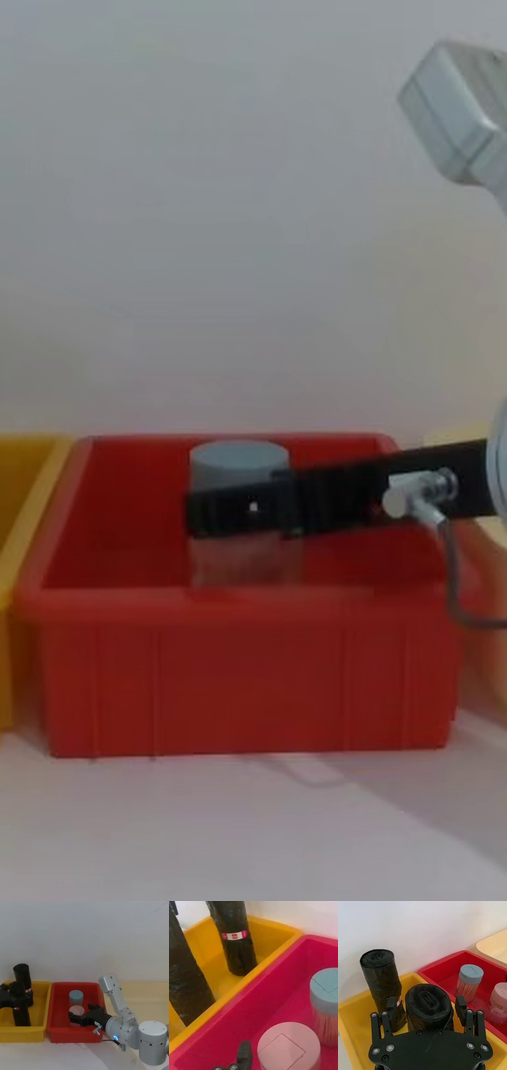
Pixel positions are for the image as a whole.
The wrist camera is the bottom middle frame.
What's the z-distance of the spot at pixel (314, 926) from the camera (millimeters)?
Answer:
304
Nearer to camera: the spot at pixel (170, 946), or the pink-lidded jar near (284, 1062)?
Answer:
pink-lidded jar near (284, 1062)
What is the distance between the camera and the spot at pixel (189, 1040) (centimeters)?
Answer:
21.0
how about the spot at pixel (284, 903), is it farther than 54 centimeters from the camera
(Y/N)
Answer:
N.
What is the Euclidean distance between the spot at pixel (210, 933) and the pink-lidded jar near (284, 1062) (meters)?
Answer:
0.291
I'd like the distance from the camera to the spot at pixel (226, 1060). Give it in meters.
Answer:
0.246
